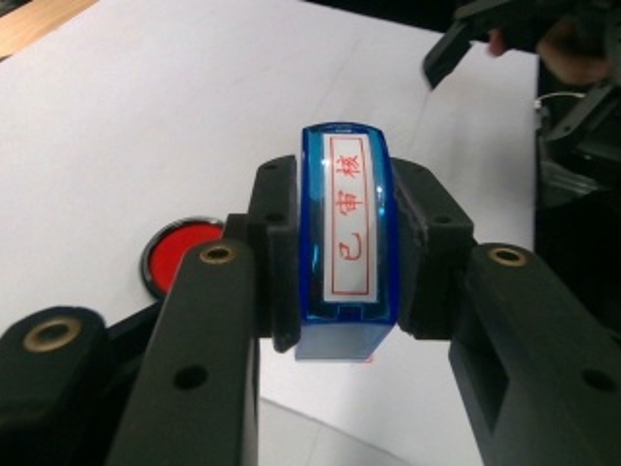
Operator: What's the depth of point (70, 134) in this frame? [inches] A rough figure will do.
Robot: About 14 in.
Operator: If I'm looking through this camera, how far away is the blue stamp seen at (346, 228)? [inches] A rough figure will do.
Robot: About 4 in.
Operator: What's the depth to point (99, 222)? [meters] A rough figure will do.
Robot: About 0.29 m.
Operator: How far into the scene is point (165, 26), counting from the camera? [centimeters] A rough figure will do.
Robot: About 46 cm.
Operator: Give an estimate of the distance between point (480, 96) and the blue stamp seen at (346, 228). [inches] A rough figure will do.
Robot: About 16 in.
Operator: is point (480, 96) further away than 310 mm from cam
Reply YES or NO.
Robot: YES.
